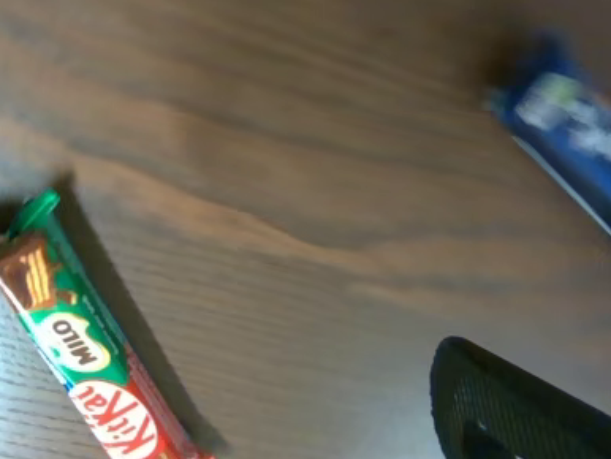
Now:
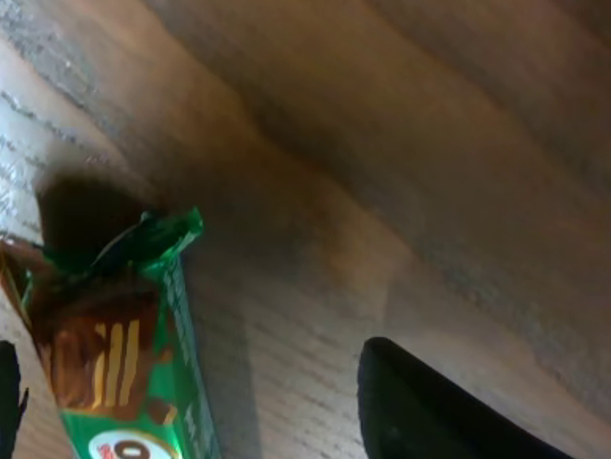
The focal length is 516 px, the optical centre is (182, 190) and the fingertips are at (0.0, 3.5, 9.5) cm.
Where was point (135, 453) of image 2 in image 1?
[64, 327]
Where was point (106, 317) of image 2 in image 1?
[24, 252]
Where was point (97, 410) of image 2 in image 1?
[36, 306]
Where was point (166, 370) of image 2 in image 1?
[62, 272]
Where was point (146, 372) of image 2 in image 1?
[51, 276]
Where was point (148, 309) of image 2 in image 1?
[43, 242]
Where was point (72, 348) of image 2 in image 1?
[12, 274]
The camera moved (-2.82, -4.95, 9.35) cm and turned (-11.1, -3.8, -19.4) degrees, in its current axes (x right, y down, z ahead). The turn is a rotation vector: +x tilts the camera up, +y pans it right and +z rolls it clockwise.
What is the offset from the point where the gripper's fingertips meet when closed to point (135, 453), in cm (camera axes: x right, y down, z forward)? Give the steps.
Match in image 1: (64, 327)
Lens distortion: small
With the camera's turn undone = (64, 327) rotated by (11.1, 3.8, 19.4) degrees = (81, 186)
Parallax in y = 186 - 453 = -267 px
Pixels from centre = 186 - 190 = -4 px
Depth = (focal length * move down - pixels from centre * move ahead) / parallax = (516 * (-4.95) - (-4) * 9.35) / (-267) = (-2554.2 - (-37.4)) / (-267) = -2516.8 / (-267) = 9.4 cm
Right of the camera = (x - centre x) * depth / focal length = (135 - 182) * 9.4 / 516 = -0.9 cm
Down from the camera = (y - centre y) * depth / focal length = (453 - 190) * 9.4 / 516 = 4.8 cm
From the fingertips = (right, down, depth) - fingertips = (-0.9, 4.8, 9.4) - (0.0, 3.5, 9.5) = (-0.9, 1.3, -0.1) cm
Between the fingers? maybe
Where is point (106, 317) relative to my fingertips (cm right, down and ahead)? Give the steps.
Match in image 1: (24, 252)
Lens distortion: small
With the camera's turn undone = (24, 252) rotated by (11.1, 3.8, 19.4) degrees = (65, 104)
Parallax in y = 104 - 317 = -213 px
Pixels from centre = 104 - 190 = -86 px
Depth = (focal length * move down - pixels from centre * move ahead) / parallax = (516 * (-4.95) - (-86) * 9.35) / (-213) = (-2554.2 - (-804.1)) / (-213) = -1750.1 / (-213) = 8.2 cm
Right of the camera = (x - centre x) * depth / focal length = (106 - 182) * 8.2 / 516 = -1.2 cm
Down from the camera = (y - centre y) * depth / focal length = (317 - 190) * 8.2 / 516 = 2.0 cm
From the fingertips = (right, down, depth) - fingertips = (-1.2, 2.0, 8.2) - (0.0, 3.5, 9.5) = (-1.2, -1.5, -1.3) cm
Between the fingers? no
